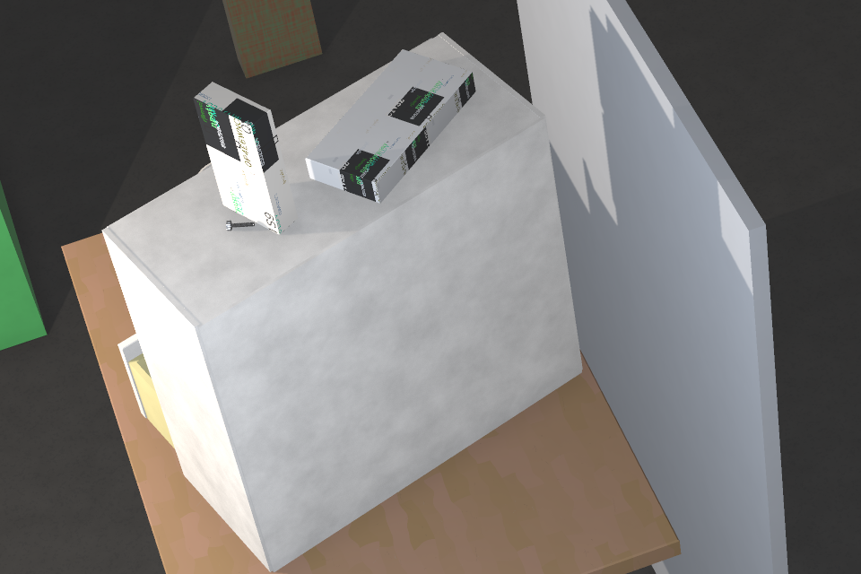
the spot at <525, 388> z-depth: 3.21 m
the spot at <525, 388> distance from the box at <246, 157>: 0.59 m
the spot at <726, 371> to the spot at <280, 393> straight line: 0.54 m
